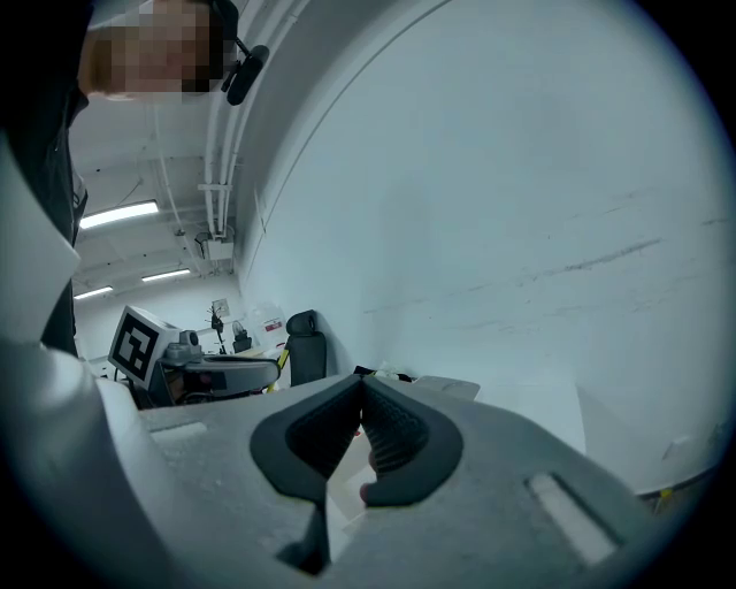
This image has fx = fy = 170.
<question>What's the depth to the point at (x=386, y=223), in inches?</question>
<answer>22.7 in</answer>
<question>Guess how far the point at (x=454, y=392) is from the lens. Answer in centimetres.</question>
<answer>37.6 cm</answer>
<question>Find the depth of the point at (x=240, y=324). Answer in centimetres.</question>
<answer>394.9 cm</answer>
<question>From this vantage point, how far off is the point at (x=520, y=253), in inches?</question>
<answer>12.7 in</answer>
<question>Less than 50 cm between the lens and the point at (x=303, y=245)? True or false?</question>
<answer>false</answer>
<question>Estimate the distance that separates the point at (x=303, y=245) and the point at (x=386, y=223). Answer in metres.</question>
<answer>0.653 m</answer>
